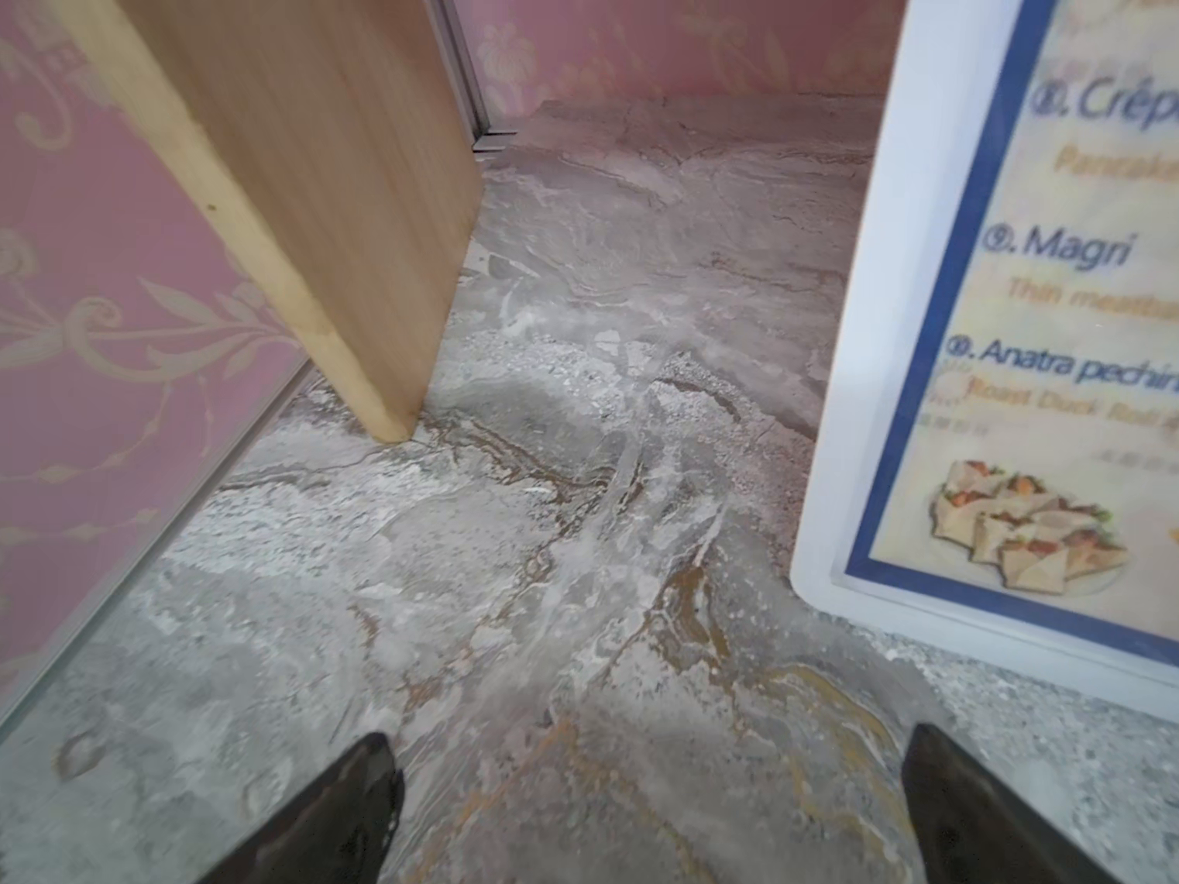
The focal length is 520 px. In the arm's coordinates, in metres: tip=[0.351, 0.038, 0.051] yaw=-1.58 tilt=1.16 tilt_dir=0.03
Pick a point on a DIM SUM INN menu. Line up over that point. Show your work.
DIM SUM INN menu: pixel (1170, 337)
Going straight down, the gripper lands at: (667, 792)
Error right in the image ≈ 0.085 m
Error up in the image ≈ 0.042 m
Image right, in the arm's axes = (cos(yaw), sin(yaw)) = (cos(-1.58), sin(-1.58)) = (-0.009, -1.000)
Image up, in the arm's axes = (-sin(yaw), cos(yaw)) = (1.000, -0.009)
Move = error right × image right + error up × image up = 0.085 × (-0.009, -1.000) + 0.042 × (1.000, -0.009) = (0.041, -0.085) m
Goal = tip + move = (0.351, 0.038) + (0.041, -0.085) = (0.392, -0.047) m
Length of the move = √(0.041² + (-0.085)²) = 0.094 m
Lined up already (within 0.02 m)? 0.094 ≥ 0.02, so no
